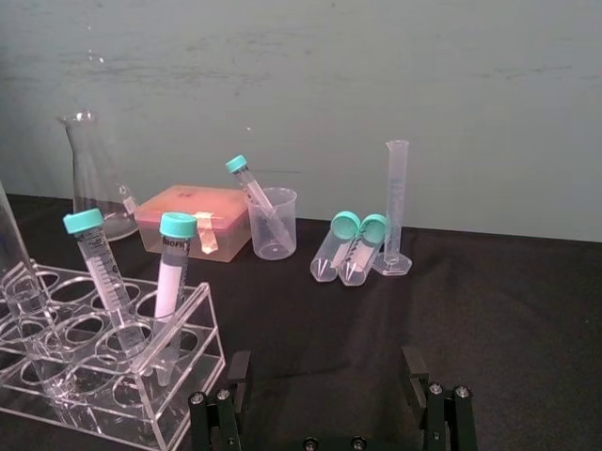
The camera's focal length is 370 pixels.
distance from camera to the spot at (254, 98)?
(A) 39 cm
(B) 72 cm
Answer: (B)
What is the depth separation between the spot at (407, 304) and the spot at (517, 194), the farther of the two?
(A) 18 cm
(B) 32 cm
Answer: (B)
What is the depth value of the spot at (493, 407)?
(A) 5 cm
(B) 24 cm
(C) 11 cm
Answer: (B)
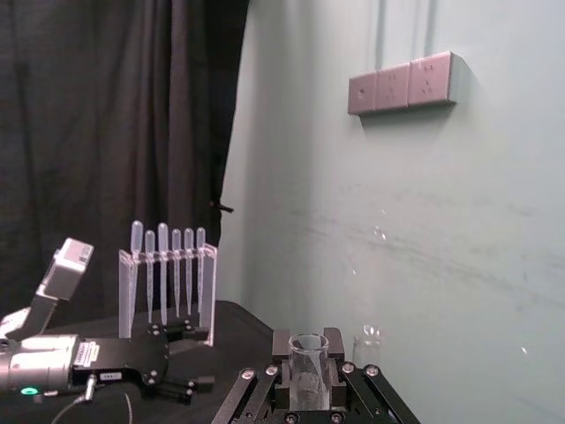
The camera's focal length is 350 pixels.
distance from camera to the spot at (241, 121)?
(A) 239 cm
(B) 84 cm
(C) 142 cm
(D) 50 cm
Answer: (C)
What is the depth separation between the spot at (7, 326) and the spot at (301, 95), the farther of the two?
(A) 77 cm
(B) 45 cm
Answer: (A)
What is the depth value of the spot at (190, 215)?
(A) 154 cm
(B) 96 cm
(C) 247 cm
Answer: (B)
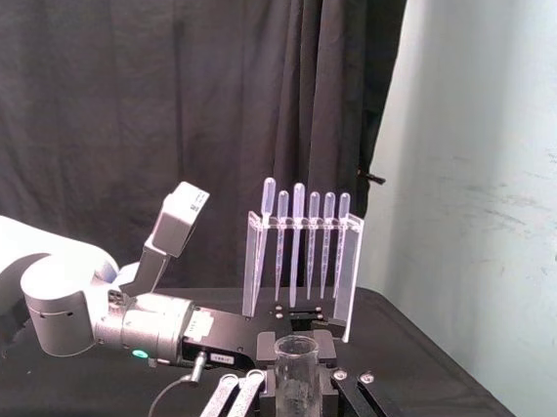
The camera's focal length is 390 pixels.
distance from camera to the spot at (120, 110)?
(A) 113 cm
(B) 79 cm
Answer: (A)
What is the depth separation between the spot at (376, 374) and the spot at (141, 29), the farther of the two?
(A) 58 cm
(B) 30 cm
Answer: (A)
What is the depth value of the spot at (479, 112)?
(A) 60 cm
(B) 92 cm
(C) 39 cm
(D) 140 cm
Answer: (B)
